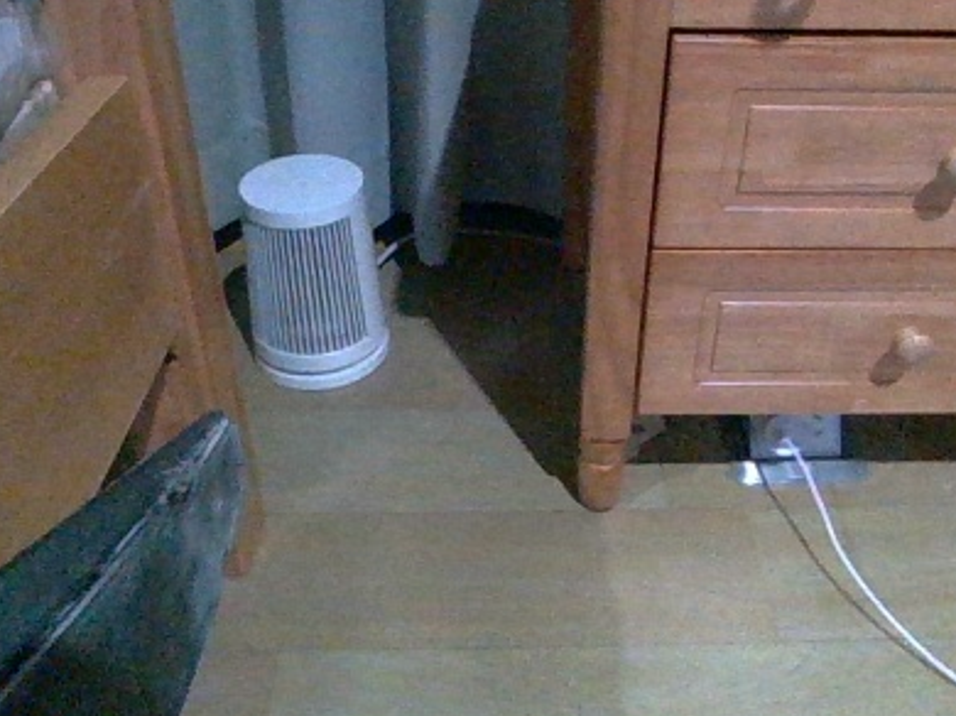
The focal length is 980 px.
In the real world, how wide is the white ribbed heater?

11.9 cm.

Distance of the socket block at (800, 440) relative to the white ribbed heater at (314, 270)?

45.3 cm.

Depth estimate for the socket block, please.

85.9 cm.

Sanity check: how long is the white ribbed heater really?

22.0 cm.

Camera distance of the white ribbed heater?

86.5 cm.

